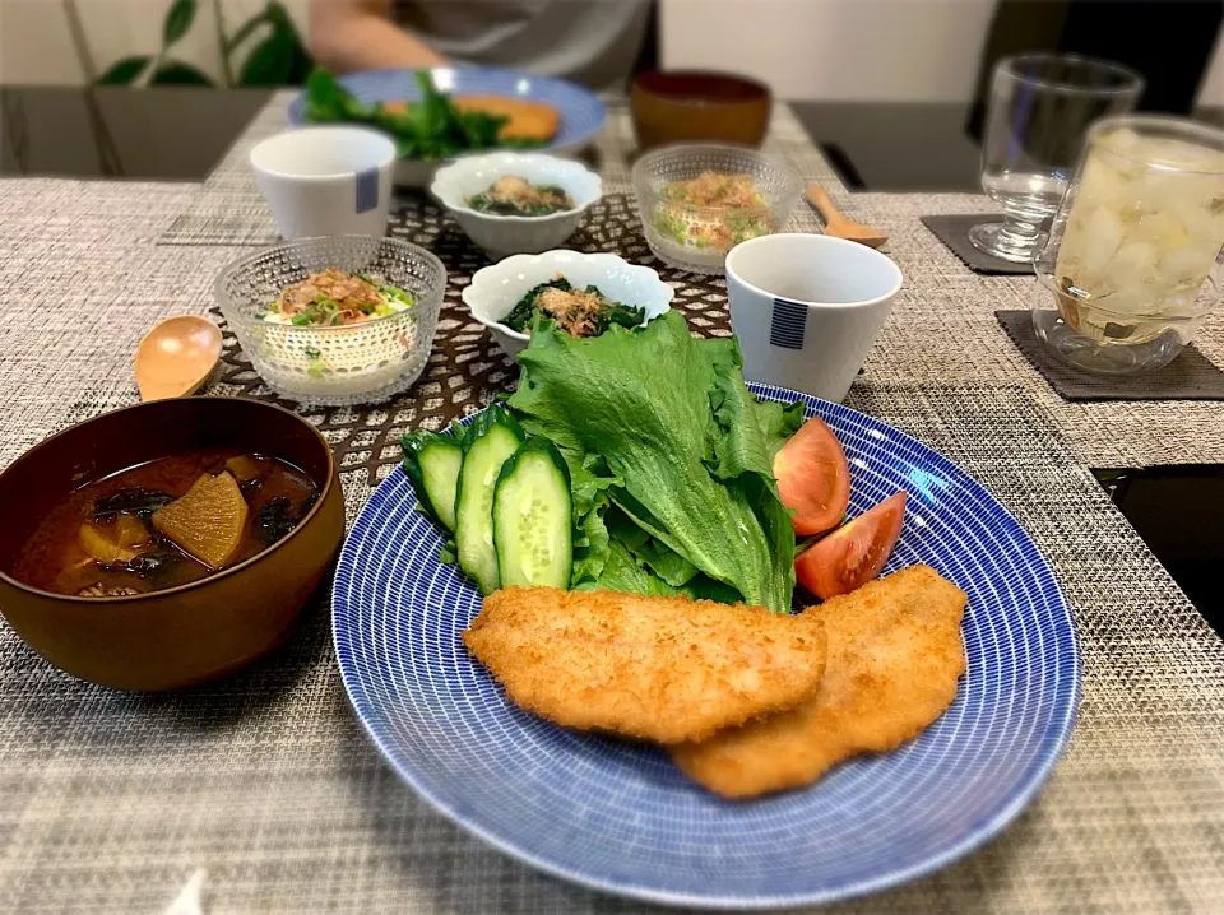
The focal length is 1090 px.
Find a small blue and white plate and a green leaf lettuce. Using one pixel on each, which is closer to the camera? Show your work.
Small blue and white plate: at (478, 84), depth ~ 85.2 cm
Green leaf lettuce: at (664, 461), depth ~ 43.8 cm
Compare the depths: 43.8 < 85.2
Closer: green leaf lettuce
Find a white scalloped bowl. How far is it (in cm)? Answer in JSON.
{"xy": [565, 264], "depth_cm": 58.4}
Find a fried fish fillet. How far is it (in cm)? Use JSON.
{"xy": [644, 659], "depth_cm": 36.7}
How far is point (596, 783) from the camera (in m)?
0.351
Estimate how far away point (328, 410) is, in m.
0.525
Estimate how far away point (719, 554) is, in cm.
41.8
